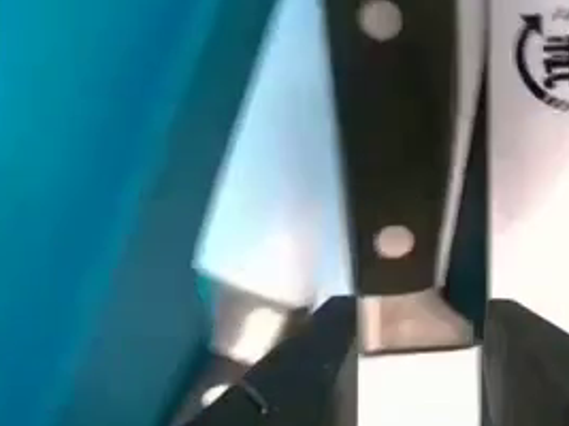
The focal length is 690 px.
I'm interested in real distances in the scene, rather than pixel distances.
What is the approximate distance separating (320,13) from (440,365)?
0.230 feet

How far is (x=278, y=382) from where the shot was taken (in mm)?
75

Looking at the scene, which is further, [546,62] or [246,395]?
[546,62]

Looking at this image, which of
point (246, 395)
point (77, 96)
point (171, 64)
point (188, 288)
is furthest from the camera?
point (188, 288)

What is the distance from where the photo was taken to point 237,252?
0.460 ft

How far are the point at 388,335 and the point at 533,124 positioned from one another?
4.8 centimetres

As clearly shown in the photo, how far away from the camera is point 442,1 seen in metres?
0.110

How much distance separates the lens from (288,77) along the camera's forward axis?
4.98 inches

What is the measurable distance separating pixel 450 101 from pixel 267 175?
0.038 metres

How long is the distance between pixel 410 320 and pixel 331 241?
0.021 metres

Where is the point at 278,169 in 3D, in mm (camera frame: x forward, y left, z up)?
(133, 1, 8)

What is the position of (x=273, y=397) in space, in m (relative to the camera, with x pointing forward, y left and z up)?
(0.071, 0.001, -0.019)

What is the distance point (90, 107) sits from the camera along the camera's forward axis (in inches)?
4.32

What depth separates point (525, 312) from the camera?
0.093 m

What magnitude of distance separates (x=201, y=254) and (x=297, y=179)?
27 millimetres

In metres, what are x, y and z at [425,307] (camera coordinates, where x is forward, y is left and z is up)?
(0.128, -0.027, -0.018)

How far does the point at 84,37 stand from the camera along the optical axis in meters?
0.098

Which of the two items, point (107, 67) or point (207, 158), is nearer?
point (107, 67)

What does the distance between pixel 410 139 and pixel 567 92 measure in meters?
0.032

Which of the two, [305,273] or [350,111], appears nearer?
[350,111]

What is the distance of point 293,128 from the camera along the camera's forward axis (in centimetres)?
12.9

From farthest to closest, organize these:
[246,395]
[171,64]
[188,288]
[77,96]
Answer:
[188,288]
[171,64]
[77,96]
[246,395]

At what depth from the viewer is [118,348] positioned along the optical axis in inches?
6.12
